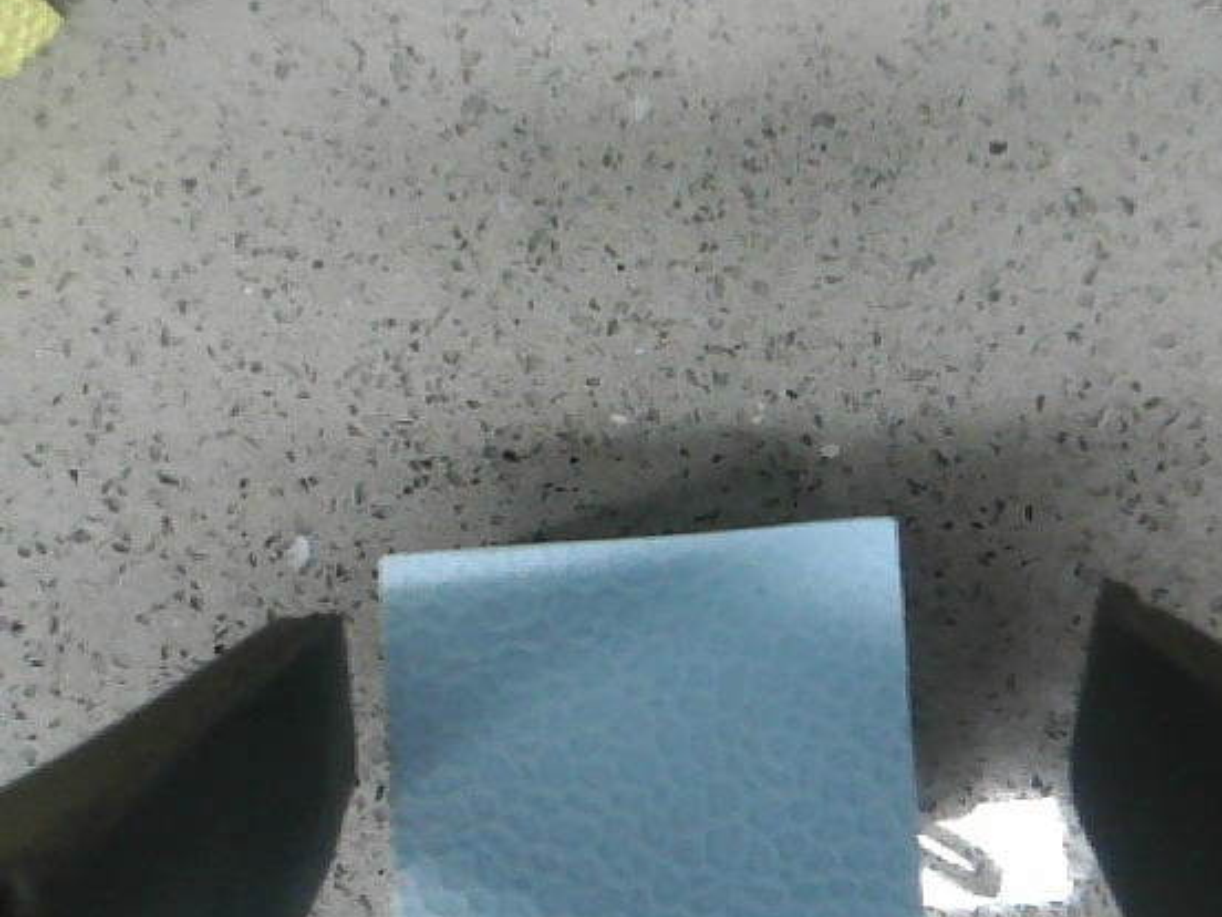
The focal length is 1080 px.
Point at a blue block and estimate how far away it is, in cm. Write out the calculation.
Position in the image: (656, 787)
Edge pixels: (392, 780), (909, 763)
Size in pixels = √((909 - 392)² + (780 - 763)²) = 517 px
Real size ≈ 5.8 cm
Distance from the camera = focal length · real size / size in pixels = 1080 · 5.8 / 517 = 12.1 cm
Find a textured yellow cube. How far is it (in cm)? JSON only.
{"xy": [32, 23], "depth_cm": 19.0}
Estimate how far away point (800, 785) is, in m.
0.121
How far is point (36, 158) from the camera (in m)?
0.193
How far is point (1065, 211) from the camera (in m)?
0.190
